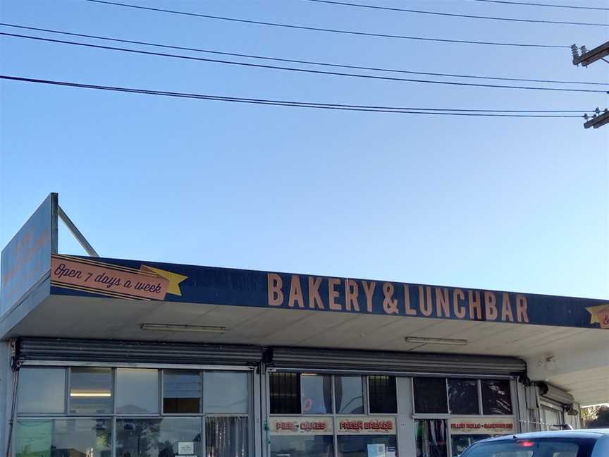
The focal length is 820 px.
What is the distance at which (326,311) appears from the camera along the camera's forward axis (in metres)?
12.9

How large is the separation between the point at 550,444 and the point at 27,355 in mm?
9376

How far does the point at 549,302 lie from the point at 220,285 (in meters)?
6.48

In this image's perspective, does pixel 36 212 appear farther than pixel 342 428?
No

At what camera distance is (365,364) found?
16719 millimetres

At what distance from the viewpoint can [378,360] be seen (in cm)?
1678

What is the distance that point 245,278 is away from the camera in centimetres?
1229

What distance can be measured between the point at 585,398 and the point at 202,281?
1341cm

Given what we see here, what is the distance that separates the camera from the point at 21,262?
13156 mm

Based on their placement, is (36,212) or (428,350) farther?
(428,350)

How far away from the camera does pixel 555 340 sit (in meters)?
16.5

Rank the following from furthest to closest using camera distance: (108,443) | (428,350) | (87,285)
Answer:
(428,350), (108,443), (87,285)

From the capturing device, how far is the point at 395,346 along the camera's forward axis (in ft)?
54.0

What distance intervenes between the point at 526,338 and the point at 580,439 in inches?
389

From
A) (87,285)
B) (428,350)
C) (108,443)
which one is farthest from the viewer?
(428,350)

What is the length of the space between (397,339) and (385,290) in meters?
2.57

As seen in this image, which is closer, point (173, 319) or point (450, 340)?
point (173, 319)

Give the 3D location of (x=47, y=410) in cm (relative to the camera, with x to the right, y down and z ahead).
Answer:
(-425, 300, 1359)

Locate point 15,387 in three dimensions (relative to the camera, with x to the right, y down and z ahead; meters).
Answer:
(-4.68, 2.57, 13.27)

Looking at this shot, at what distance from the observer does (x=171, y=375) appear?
48.6 ft

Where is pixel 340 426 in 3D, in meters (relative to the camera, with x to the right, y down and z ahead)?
(0.71, 3.92, 16.27)

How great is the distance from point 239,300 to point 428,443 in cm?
705

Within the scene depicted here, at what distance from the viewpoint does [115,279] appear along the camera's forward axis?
11.3 m
